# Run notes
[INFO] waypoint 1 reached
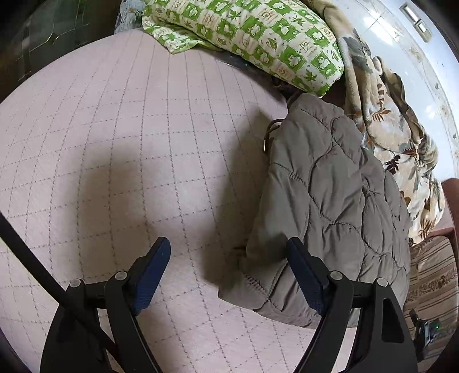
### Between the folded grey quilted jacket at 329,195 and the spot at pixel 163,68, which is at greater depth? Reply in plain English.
the spot at pixel 163,68

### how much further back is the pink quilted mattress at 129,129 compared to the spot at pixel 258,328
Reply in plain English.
Close to 31mm.

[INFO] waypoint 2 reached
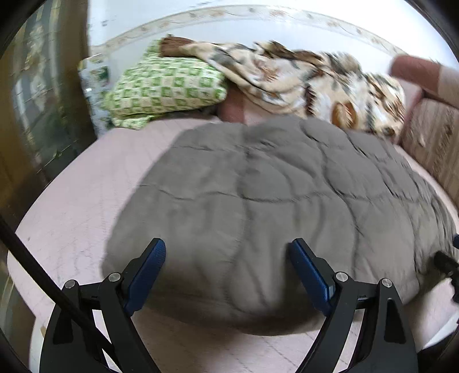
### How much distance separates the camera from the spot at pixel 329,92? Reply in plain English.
500mm from the camera.

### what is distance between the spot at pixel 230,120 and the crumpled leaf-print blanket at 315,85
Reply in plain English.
They're about 355mm apart.

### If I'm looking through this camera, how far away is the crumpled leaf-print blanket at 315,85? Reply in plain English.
Approximately 503mm.

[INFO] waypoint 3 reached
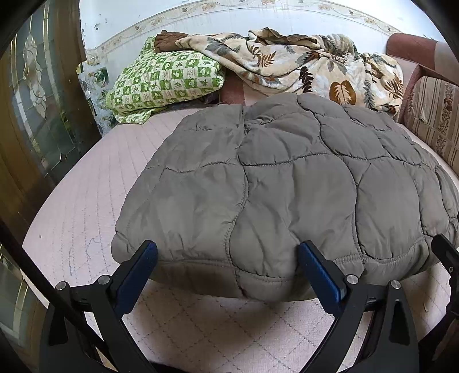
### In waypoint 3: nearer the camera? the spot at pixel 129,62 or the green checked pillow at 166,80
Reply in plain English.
The green checked pillow at 166,80 is closer.

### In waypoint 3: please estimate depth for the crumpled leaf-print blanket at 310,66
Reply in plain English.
Approximately 475mm.

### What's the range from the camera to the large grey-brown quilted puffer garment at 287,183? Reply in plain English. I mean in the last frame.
Roughly 136mm from the viewpoint.

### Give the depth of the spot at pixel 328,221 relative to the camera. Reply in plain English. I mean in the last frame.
110mm from the camera.

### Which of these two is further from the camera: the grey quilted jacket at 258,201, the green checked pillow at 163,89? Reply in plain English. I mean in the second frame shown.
The green checked pillow is farther.

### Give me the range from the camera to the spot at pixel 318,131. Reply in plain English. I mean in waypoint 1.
It's about 171mm away.

